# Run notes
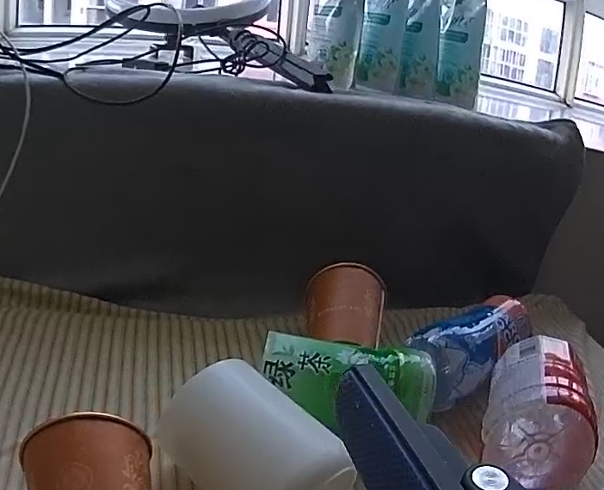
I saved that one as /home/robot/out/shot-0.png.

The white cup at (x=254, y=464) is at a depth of twenty-four centimetres.
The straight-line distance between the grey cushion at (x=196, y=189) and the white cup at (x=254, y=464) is twenty-eight centimetres.
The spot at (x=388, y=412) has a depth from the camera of ten centimetres.
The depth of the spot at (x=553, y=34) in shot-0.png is one hundred thirty-nine centimetres.
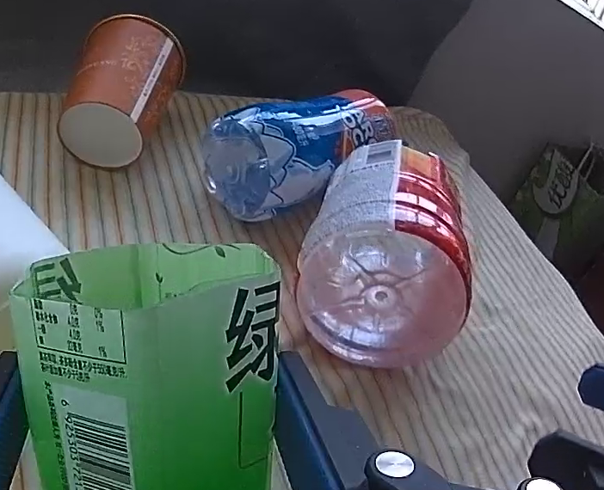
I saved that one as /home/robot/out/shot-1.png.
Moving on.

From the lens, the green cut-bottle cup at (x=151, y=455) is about nine centimetres away.
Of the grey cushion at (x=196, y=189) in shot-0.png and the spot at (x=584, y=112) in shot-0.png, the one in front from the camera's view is the grey cushion at (x=196, y=189) in shot-0.png.
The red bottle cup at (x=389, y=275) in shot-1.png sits twenty-two centimetres from the camera.
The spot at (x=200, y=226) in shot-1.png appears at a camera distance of twenty-nine centimetres.
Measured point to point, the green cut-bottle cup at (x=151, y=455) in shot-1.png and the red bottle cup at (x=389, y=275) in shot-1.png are fifteen centimetres apart.
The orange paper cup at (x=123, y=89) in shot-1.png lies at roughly twenty-seven centimetres from the camera.
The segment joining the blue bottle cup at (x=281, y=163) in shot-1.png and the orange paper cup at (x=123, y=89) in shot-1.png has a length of ten centimetres.
